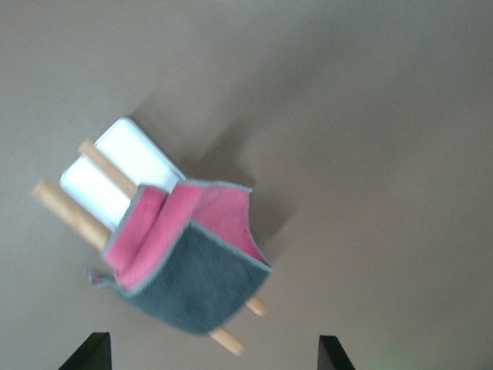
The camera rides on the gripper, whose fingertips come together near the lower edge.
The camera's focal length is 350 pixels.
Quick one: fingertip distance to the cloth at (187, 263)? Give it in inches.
6.5 inches
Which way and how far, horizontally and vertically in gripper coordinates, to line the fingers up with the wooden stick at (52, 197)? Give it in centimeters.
13.7 centimeters to the left, then 7.1 centimeters up
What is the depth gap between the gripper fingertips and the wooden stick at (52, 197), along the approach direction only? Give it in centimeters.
12.0 centimeters
